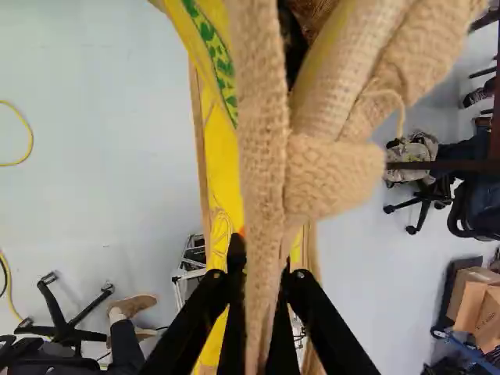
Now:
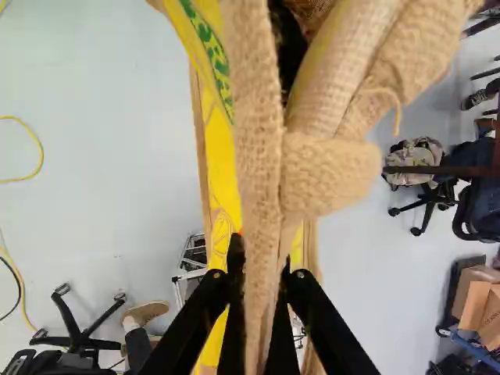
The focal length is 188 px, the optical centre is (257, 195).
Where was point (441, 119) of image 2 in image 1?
[438, 116]
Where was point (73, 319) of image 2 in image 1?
[58, 309]
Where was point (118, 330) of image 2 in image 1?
[104, 322]
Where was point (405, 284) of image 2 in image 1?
[400, 284]
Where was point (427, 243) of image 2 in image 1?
[424, 242]
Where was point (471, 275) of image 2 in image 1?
[466, 276]
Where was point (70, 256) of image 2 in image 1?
[58, 245]
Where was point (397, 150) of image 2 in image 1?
[393, 146]
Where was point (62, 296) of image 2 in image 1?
[49, 285]
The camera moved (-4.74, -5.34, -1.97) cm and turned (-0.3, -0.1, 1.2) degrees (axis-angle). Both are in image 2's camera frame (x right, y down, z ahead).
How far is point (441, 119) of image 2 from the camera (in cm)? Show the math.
Same point in image 1: (438, 116)
Lens distortion: small
Without the rotation = (438, 116) rotated by (0.3, 0.1, -1.2) degrees = (437, 111)
Shift in y = 111 - 119 = -8 px, too small to triangulate
Depth by eye: about 156.8 cm
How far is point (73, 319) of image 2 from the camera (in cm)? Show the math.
Same point in image 1: (58, 309)
Lens distortion: too large to triangulate
Depth by eye: about 105.0 cm
